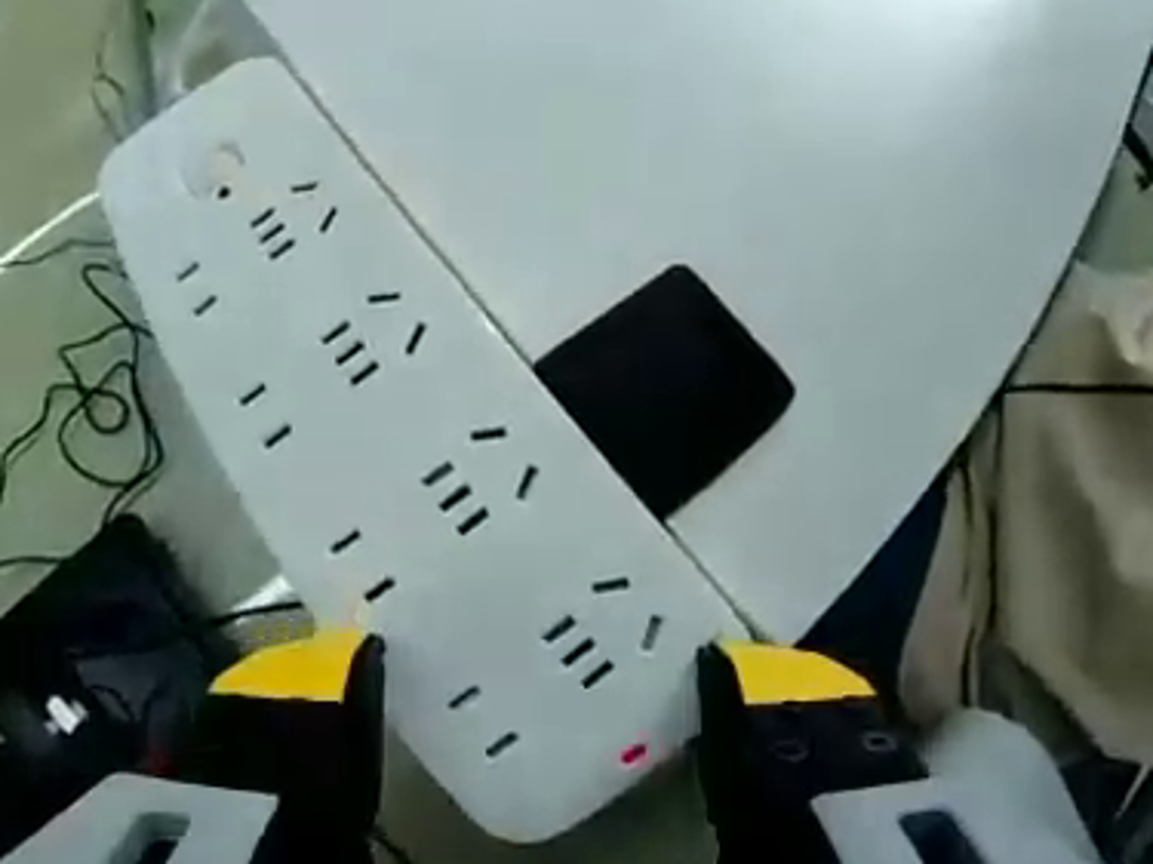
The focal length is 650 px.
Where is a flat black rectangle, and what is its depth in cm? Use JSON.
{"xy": [665, 382], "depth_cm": 16.2}
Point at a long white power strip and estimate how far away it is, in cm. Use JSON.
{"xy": [395, 438], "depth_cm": 13.9}
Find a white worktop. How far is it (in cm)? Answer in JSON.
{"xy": [794, 7], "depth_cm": 24.3}
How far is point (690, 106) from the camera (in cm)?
20.6
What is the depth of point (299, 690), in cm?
8.0
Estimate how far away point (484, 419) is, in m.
0.141
